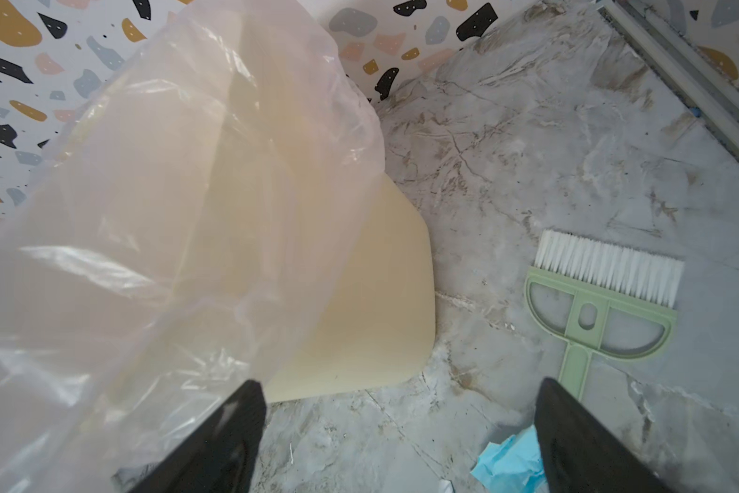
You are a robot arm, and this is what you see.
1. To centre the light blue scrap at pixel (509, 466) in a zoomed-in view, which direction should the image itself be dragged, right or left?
left
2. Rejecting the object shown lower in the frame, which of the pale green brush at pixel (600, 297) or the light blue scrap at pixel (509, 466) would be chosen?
the pale green brush
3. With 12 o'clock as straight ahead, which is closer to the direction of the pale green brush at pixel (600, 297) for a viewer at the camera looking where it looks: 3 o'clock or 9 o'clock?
3 o'clock
